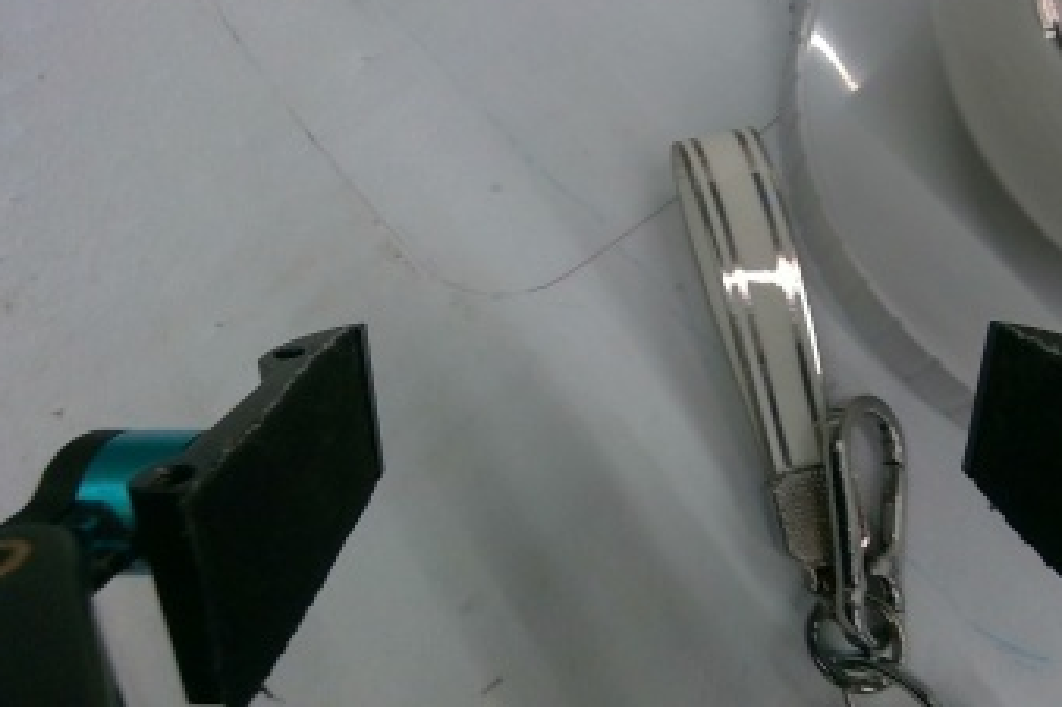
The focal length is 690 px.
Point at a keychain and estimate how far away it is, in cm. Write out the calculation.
Pixel: (746, 252)
Edges: (758, 438), (882, 402)
Size in the image = sqrt((882 - 758)^2 + (438 - 402)^2) = 129 px
Physical size ≈ 2.5 cm
Depth = focal length * physical size / size in the image = 690 * 2.5 / 129 = 13.4 cm
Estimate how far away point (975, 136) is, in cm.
11.8
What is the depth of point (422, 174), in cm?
16.3
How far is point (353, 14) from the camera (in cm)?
17.9
